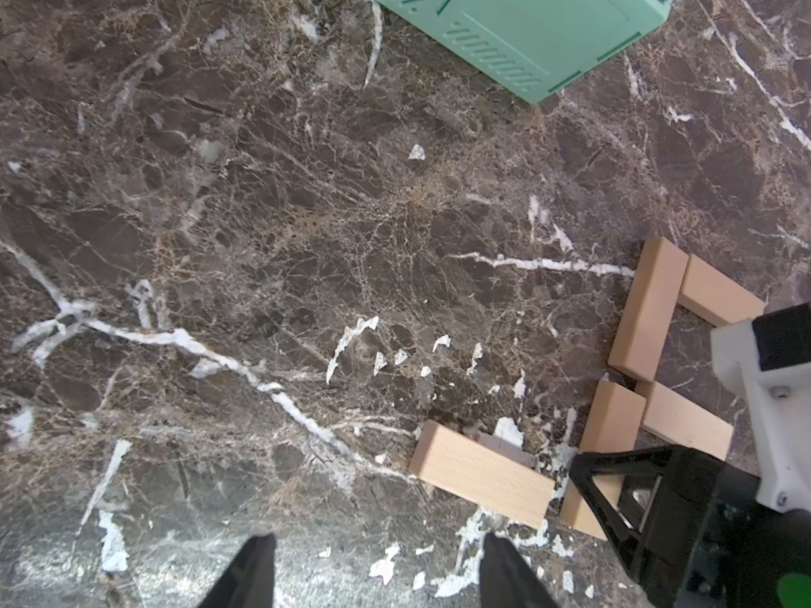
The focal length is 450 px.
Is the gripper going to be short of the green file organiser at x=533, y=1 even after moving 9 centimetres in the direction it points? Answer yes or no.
yes
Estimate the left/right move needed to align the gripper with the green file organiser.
7.3 centimetres right
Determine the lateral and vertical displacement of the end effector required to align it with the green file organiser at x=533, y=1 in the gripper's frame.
7.3 centimetres right, 11.5 centimetres up
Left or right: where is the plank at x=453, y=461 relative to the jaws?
right
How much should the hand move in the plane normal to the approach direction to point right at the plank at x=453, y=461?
4.0 centimetres right, 9.0 centimetres down
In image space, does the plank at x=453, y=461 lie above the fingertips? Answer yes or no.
yes
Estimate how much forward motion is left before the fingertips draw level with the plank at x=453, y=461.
~12.0 centimetres
